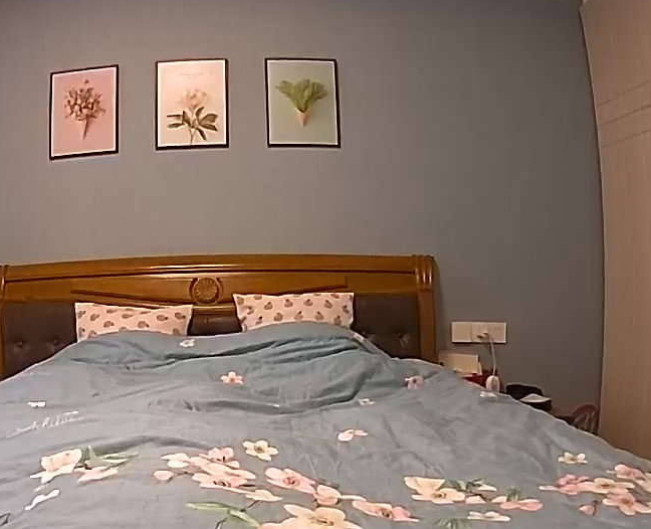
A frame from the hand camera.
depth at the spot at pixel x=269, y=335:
2.106 m.
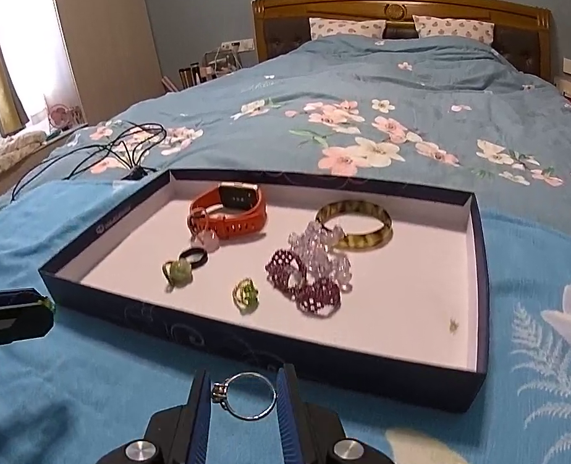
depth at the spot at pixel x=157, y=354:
0.206 m.
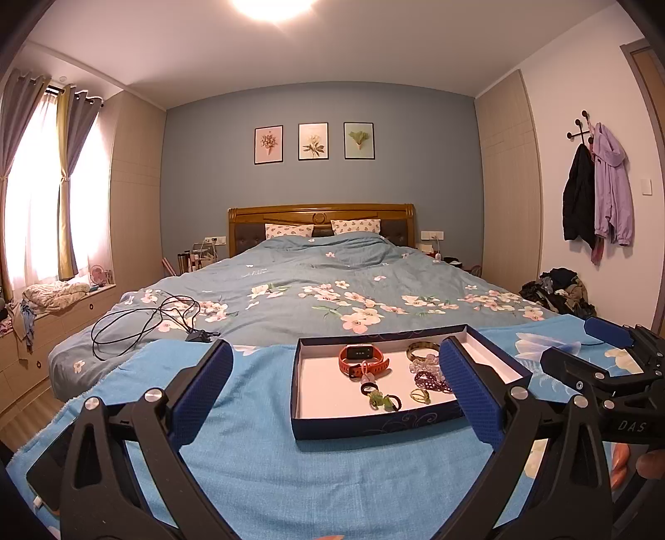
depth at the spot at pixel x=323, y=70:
1.943 m.
